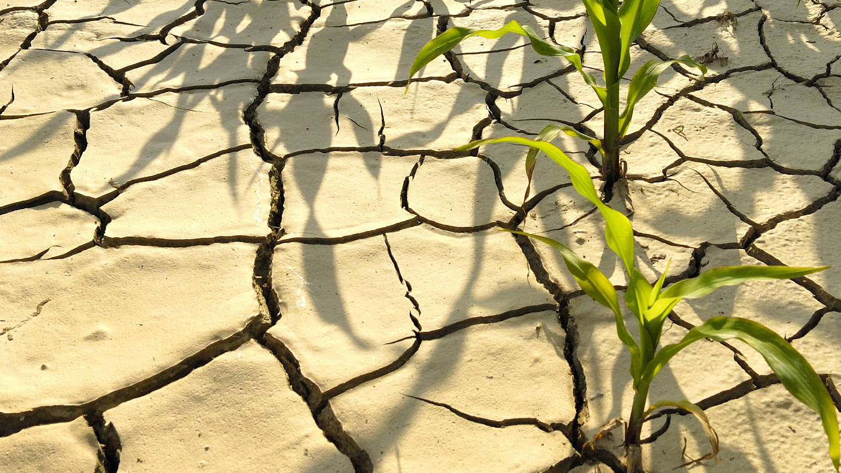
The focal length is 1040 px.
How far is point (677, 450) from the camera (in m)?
1.169
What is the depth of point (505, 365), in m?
1.282
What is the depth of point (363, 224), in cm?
151.1
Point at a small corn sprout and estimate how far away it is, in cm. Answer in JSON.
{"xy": [657, 309], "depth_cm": 108.5}
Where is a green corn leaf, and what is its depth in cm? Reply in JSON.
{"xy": [775, 361], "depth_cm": 103.2}
